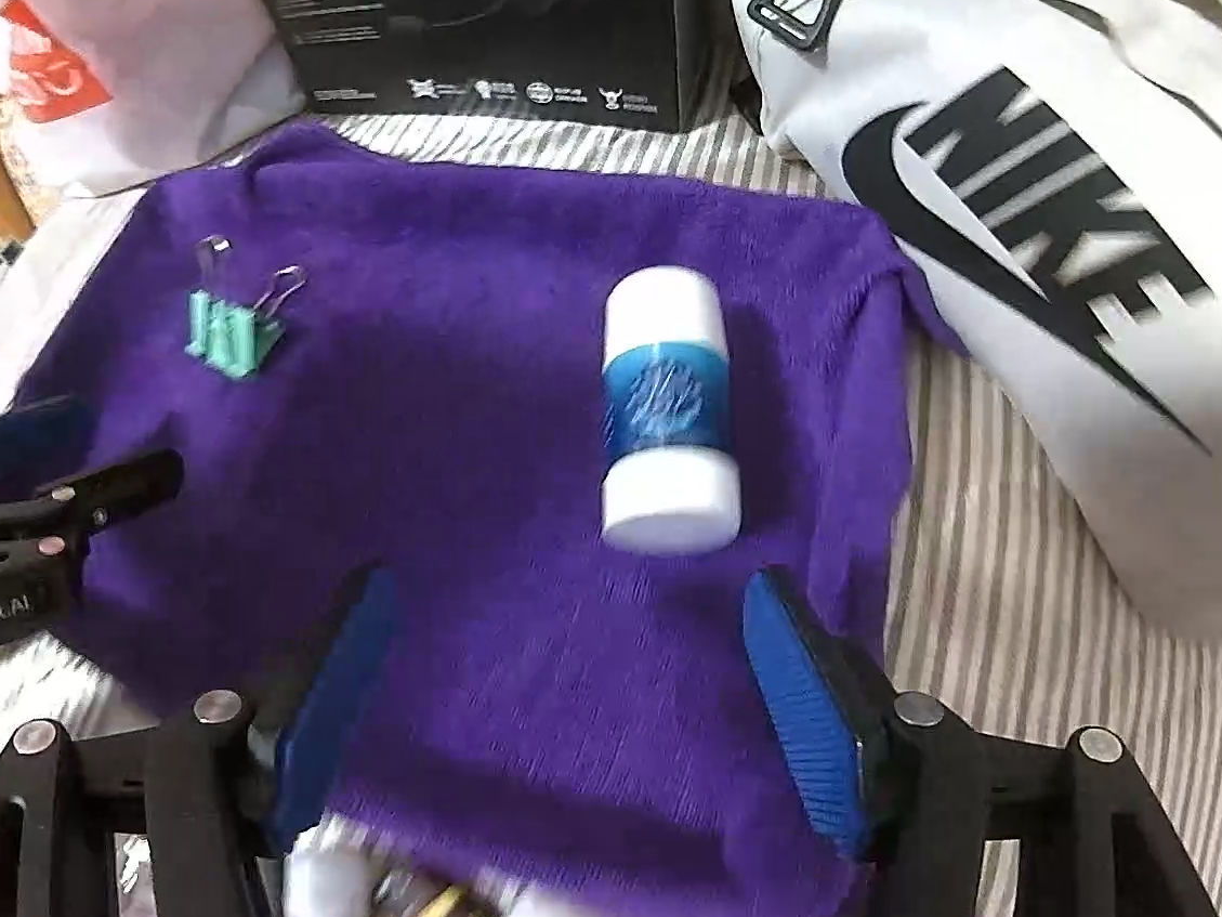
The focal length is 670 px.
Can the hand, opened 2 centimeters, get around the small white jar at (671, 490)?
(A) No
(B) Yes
A
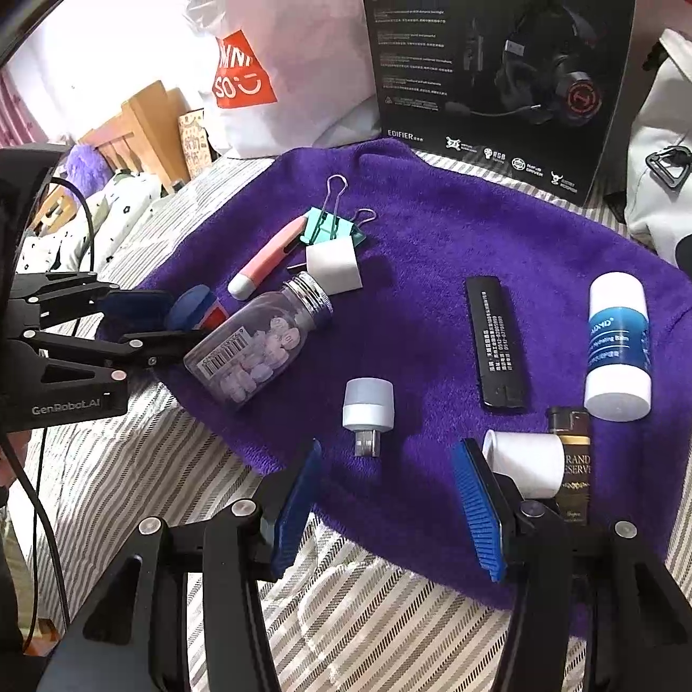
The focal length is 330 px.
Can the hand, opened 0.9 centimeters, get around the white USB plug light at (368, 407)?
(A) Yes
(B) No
B
